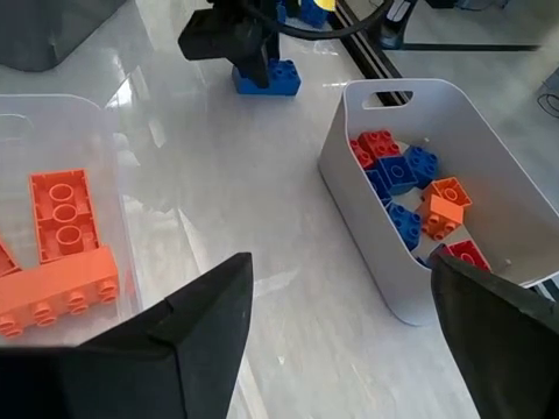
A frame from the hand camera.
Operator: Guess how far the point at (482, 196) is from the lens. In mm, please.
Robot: I'd say 338 mm.
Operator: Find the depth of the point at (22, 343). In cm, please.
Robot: It's about 22.1 cm away.
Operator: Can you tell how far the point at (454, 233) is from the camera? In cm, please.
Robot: It's roughly 35.0 cm from the lens.
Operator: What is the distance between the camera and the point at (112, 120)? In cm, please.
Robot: 32.3 cm, roughly.
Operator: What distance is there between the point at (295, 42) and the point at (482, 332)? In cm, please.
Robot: About 44.4 cm apart.
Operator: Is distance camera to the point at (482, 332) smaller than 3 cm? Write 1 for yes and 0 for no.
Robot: 0
